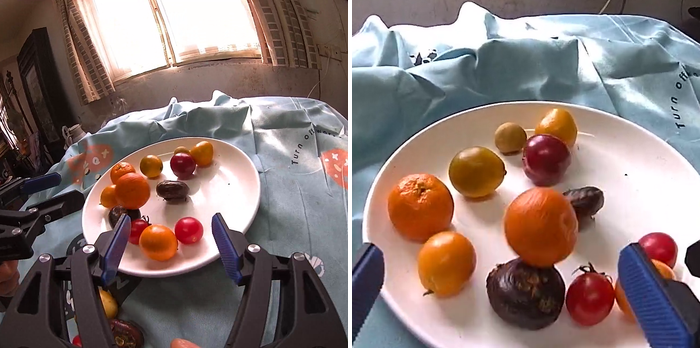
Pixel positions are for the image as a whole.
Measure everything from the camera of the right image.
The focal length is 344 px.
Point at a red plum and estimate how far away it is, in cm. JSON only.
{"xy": [546, 159], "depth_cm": 26.3}
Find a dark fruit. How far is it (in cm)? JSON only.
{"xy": [525, 293], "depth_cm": 17.4}
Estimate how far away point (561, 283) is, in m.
0.186
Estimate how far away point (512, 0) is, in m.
0.996
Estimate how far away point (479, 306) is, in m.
0.191
